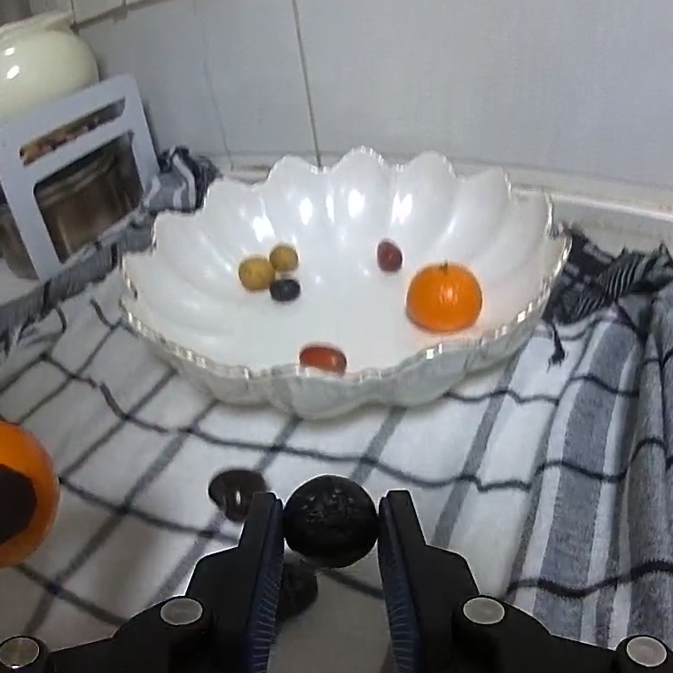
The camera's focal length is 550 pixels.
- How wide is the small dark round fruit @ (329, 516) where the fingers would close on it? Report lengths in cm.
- 2 cm
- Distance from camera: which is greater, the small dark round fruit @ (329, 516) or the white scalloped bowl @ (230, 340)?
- the white scalloped bowl
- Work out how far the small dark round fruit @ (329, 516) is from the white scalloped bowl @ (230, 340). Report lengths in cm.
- 26 cm
